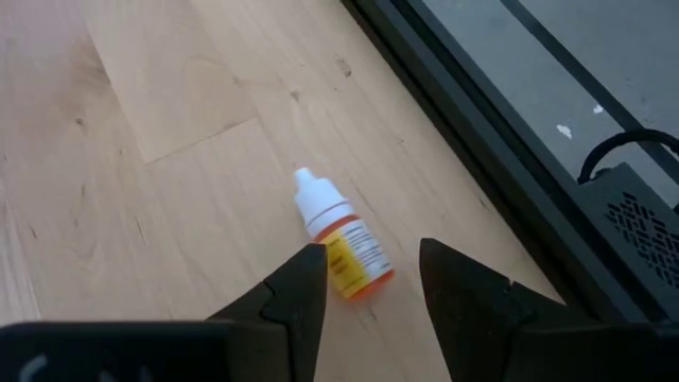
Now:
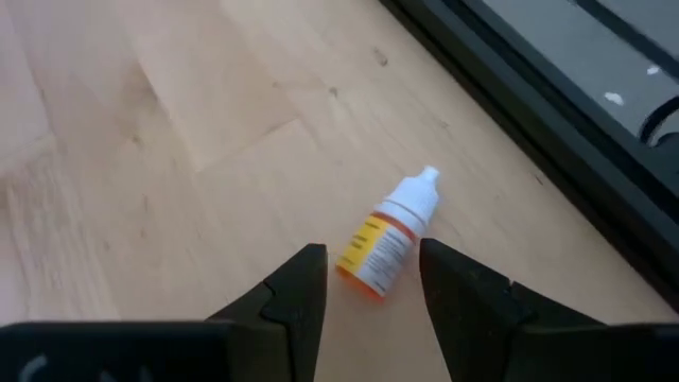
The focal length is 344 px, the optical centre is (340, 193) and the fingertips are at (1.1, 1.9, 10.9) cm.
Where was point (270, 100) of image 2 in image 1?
[228, 97]
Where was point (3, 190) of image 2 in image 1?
out of view
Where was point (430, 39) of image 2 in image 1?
[393, 56]
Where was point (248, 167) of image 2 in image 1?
[199, 163]
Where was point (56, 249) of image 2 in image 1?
out of view
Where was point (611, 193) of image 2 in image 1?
[544, 223]
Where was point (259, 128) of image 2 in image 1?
[213, 125]
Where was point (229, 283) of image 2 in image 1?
[171, 284]
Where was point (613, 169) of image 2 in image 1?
[548, 201]
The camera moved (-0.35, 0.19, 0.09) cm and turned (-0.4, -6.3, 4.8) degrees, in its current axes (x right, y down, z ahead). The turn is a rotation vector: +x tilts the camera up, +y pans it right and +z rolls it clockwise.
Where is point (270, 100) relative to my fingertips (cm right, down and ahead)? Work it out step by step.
In image 1: (228, 97)
Lens distortion: small
Without the rotation = (228, 97) rotated by (0.4, 6.3, -4.8) degrees = (261, 105)
Parallax in x = 261 - 270 = -9 px, too small to triangulate
Depth ≈ 14.5 cm
Right of the camera = (x - centre x) * depth / focal length = (270 - 340) * 14.5 / 344 = -3.0 cm
Down from the camera = (y - centre y) * depth / focal length = (100 - 193) * 14.5 / 344 = -3.9 cm
From the fingertips = (right, down, depth) - fingertips = (-3.0, -3.9, 14.5) - (1.1, 1.9, 10.9) = (-4.1, -5.8, 3.6) cm
Between the fingers? no
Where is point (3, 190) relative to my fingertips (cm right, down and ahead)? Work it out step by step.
In image 1: out of view, so can't triangulate
Depth ≈ 14.0 cm
Right of the camera ≈ -13.9 cm
Down from the camera ≈ -0.1 cm
From the fingertips = (right, down, depth) - fingertips = (-13.9, -0.1, 14.0) - (1.1, 1.9, 10.9) = (-15.0, -2.0, 3.1) cm
Between the fingers? no
